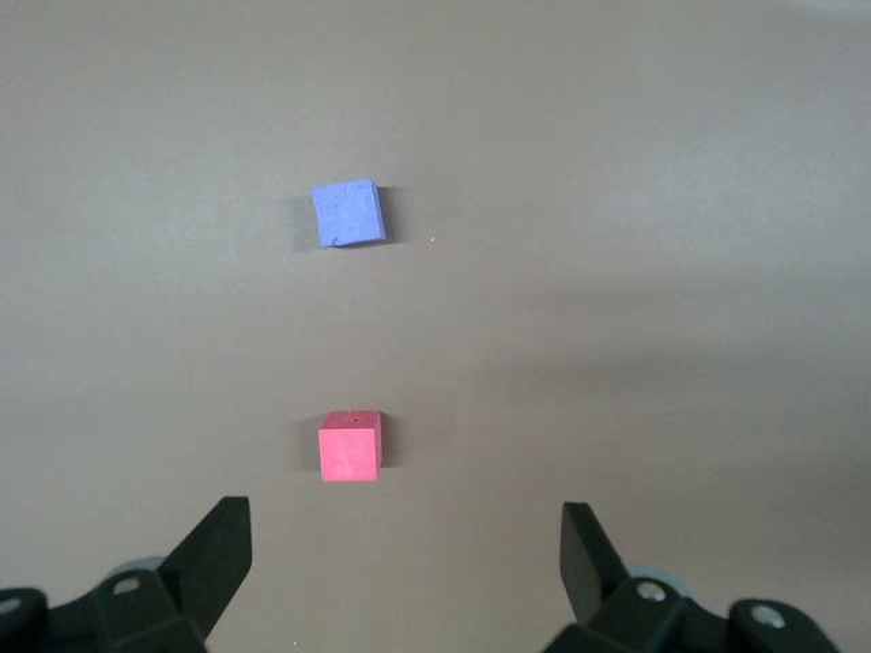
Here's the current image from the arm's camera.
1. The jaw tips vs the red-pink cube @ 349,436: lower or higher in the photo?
Lower
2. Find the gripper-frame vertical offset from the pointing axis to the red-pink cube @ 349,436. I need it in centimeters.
Down 8.3cm
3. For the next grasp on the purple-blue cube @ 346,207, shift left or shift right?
Left
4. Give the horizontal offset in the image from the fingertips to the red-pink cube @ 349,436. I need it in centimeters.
Left 8.7cm
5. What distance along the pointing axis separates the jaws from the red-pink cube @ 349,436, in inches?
15.5in
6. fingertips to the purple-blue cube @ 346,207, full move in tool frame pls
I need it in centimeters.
Left 8.3cm, up 15.4cm, forward 37.2cm
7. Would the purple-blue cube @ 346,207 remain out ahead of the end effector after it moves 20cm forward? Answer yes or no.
Yes
